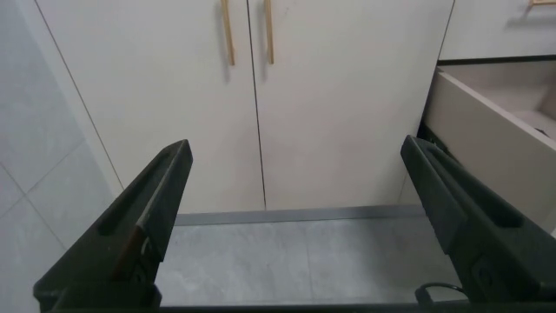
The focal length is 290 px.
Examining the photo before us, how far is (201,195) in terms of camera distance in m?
0.829

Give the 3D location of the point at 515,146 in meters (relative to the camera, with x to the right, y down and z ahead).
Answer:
(0.386, -0.021, 0.449)

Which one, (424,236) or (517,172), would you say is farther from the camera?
(424,236)

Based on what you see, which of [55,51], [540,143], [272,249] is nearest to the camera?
[540,143]

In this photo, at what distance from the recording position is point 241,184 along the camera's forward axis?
81.1cm

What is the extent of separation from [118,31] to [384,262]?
34.80 inches

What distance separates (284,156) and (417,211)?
529mm

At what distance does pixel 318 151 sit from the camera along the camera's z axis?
2.452ft

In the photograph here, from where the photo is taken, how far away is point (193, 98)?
65.1 centimetres

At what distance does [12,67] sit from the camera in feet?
1.709

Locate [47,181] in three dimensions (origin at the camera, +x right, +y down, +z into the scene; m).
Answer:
(-0.488, 0.046, 0.587)

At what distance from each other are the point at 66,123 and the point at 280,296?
0.680 m

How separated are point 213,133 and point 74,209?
0.374 m

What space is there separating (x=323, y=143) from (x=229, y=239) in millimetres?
451

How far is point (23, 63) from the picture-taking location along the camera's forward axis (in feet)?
1.772

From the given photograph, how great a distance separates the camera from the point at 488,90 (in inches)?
26.17

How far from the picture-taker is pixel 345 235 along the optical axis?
2.990 ft

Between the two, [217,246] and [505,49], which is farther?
[217,246]

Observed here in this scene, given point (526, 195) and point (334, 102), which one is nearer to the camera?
point (526, 195)

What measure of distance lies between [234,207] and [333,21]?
0.573 m

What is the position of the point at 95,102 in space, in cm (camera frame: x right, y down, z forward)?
(-42.4, -13.4, 64.9)

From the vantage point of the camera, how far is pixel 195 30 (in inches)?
22.23

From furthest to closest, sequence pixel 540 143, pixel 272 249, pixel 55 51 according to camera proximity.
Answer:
pixel 272 249, pixel 55 51, pixel 540 143
